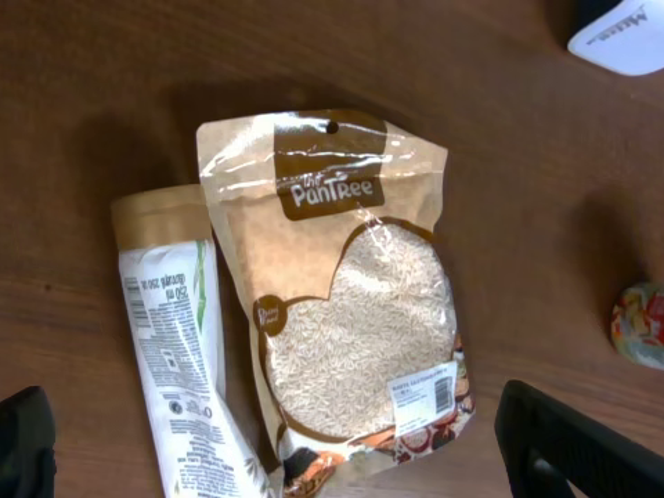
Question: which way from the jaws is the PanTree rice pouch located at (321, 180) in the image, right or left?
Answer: Right.

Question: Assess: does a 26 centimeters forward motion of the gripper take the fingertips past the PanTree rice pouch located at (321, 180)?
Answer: Yes.

